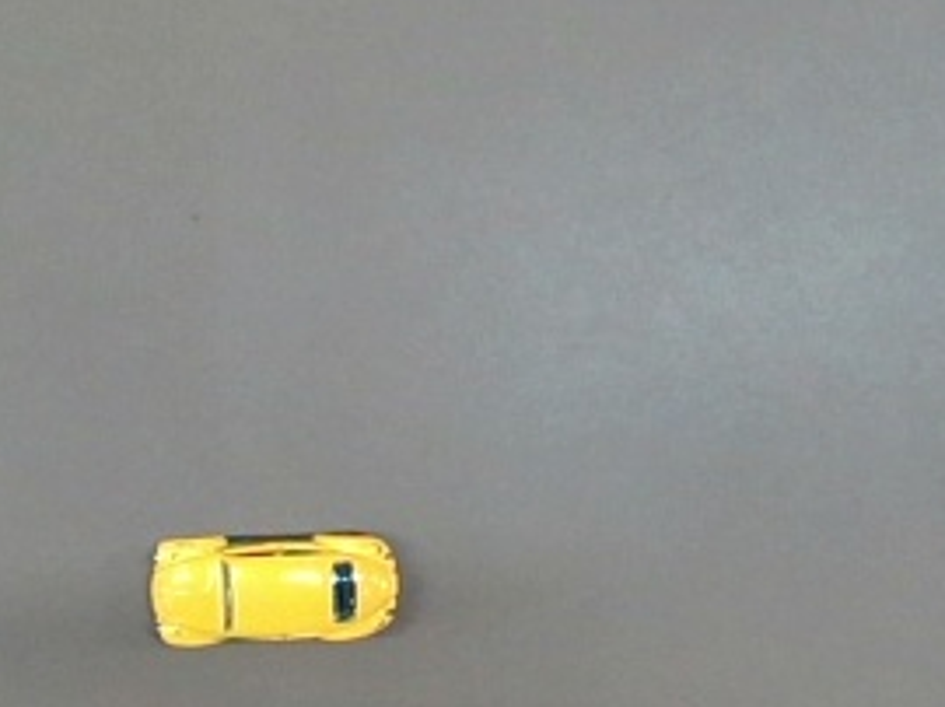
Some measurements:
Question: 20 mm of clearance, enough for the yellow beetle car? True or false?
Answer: false

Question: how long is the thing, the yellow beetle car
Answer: 103 mm

